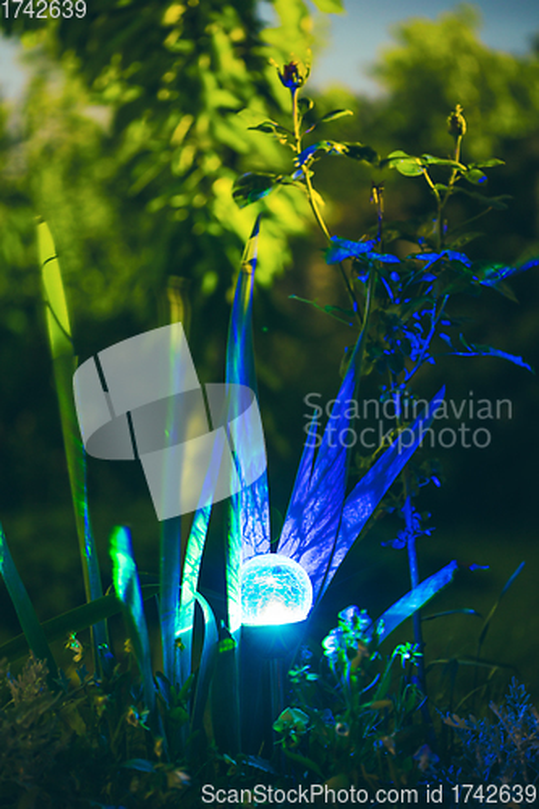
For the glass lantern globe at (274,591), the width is 9.6 centimeters.
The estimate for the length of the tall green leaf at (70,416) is 57.3 centimeters.
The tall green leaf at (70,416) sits 119.5 centimeters from the camera.
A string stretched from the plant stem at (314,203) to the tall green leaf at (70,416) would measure 42.5 centimeters.
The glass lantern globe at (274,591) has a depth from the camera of 108.4 centimeters.
